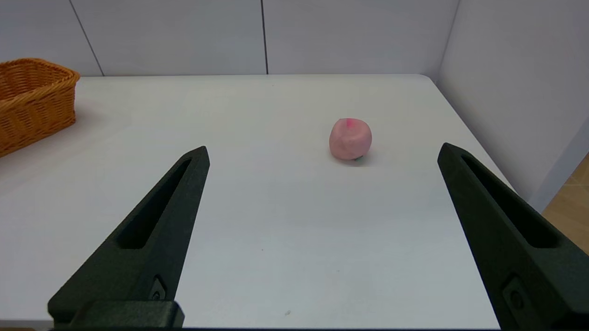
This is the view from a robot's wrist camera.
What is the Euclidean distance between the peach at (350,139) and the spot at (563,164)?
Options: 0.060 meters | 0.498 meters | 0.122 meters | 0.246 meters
0.246 meters
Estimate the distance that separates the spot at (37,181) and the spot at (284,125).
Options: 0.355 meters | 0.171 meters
0.355 meters
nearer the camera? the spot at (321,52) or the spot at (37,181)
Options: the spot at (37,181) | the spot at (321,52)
the spot at (37,181)
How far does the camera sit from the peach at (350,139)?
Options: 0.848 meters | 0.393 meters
0.393 meters
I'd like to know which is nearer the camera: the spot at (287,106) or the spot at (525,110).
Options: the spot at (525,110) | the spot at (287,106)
the spot at (525,110)
